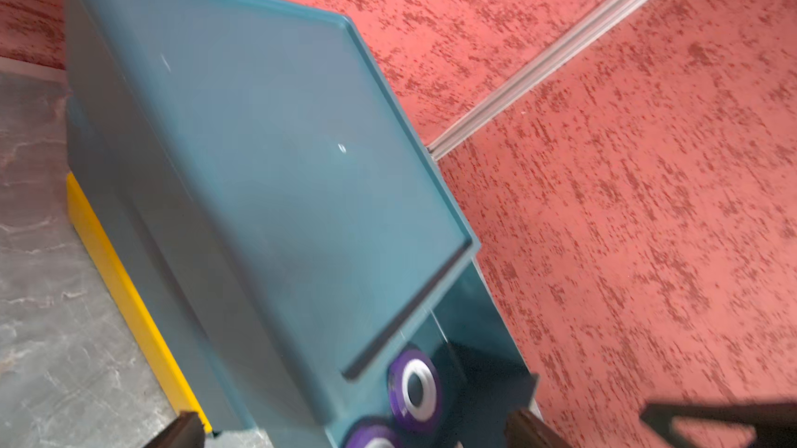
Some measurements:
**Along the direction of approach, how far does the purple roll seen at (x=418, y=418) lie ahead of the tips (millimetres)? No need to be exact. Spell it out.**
Ninety-two millimetres

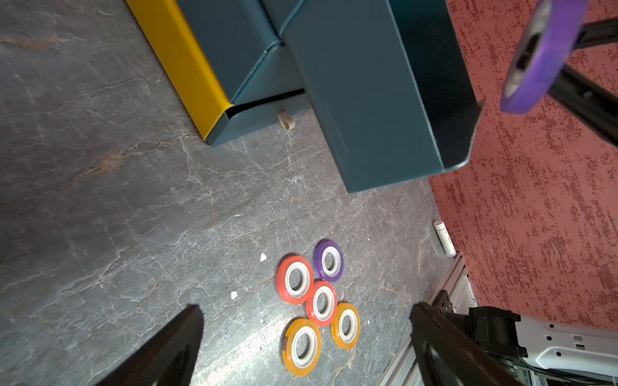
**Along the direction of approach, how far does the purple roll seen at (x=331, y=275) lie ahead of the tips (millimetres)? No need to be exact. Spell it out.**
One hundred sixty-eight millimetres

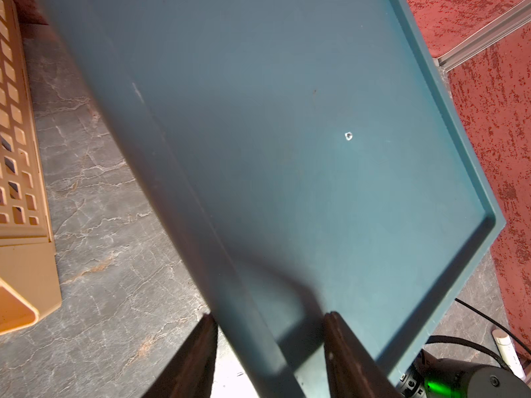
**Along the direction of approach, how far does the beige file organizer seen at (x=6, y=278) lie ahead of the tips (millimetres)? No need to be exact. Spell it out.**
Fifty-nine millimetres

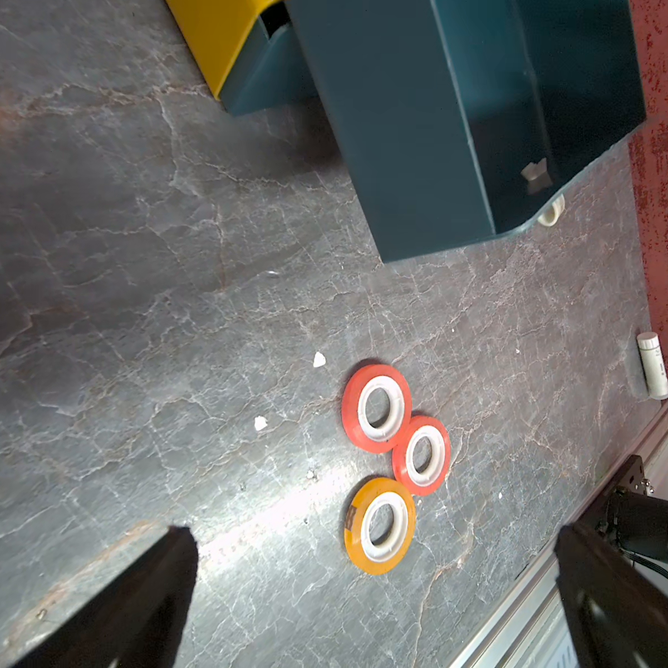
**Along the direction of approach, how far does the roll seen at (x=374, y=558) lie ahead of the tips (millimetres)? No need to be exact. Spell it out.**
Ninety-one millimetres

